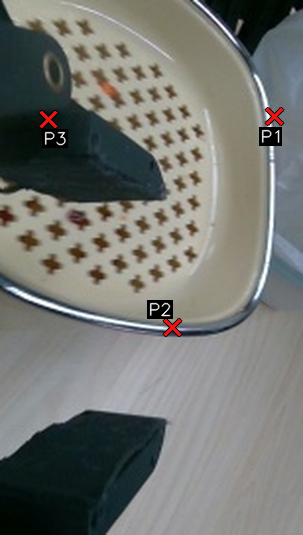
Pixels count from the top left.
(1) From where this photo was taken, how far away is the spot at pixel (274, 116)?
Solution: I'd say 25.7 cm.
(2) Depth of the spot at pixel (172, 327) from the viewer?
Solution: The camera is 15.0 cm from the spot at pixel (172, 327).
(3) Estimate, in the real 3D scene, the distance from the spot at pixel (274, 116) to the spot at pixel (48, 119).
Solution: Approximately 21.6 cm.
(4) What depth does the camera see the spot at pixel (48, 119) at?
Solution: It's 7.3 cm away.
